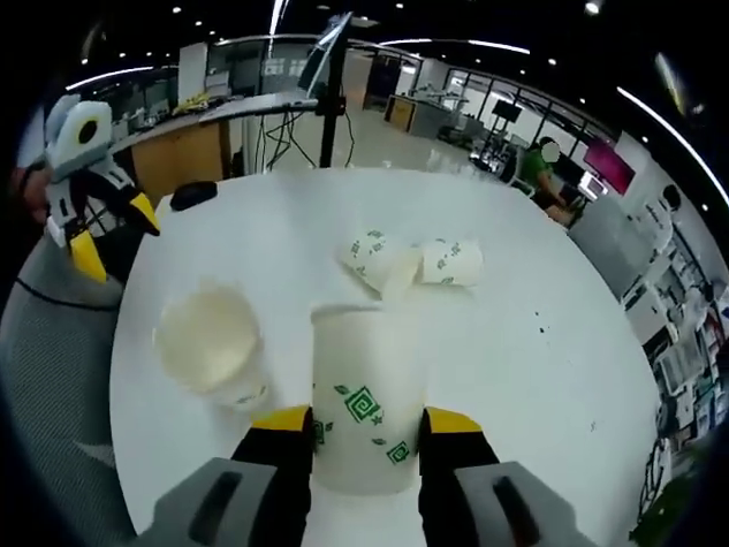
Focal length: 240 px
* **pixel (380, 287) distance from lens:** 28 centimetres
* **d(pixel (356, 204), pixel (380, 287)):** 21 centimetres
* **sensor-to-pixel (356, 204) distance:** 43 centimetres
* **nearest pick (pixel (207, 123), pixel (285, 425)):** Pixel (285, 425)
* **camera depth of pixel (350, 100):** 473 centimetres
